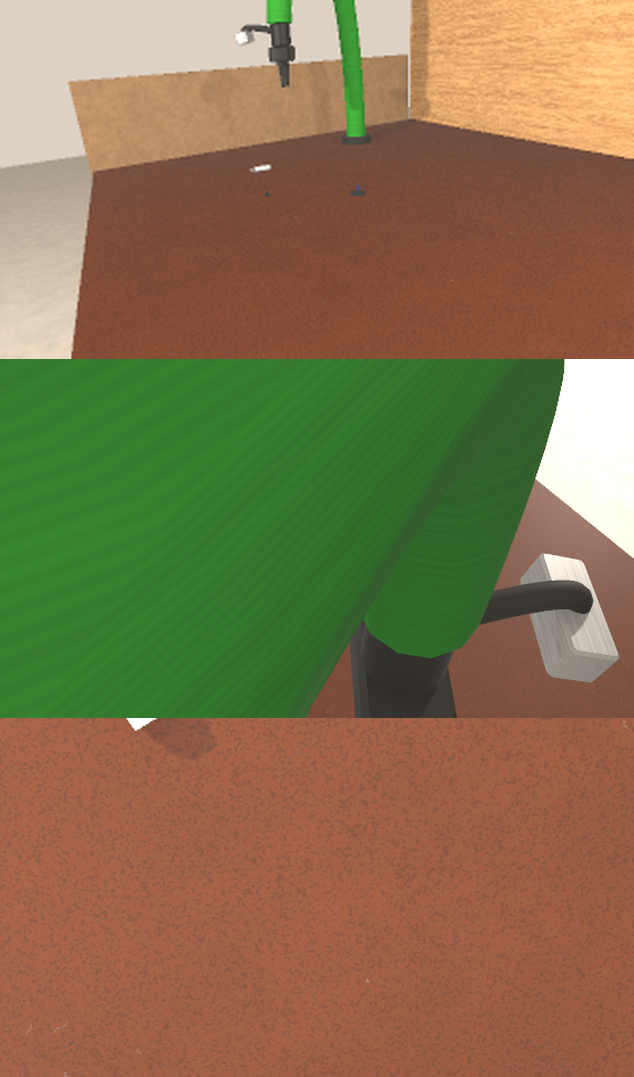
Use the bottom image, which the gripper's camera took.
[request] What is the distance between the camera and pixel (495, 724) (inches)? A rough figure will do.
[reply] Estimated at 12 in.
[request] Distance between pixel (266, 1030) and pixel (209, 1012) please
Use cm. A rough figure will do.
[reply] The distance is about 2 cm.
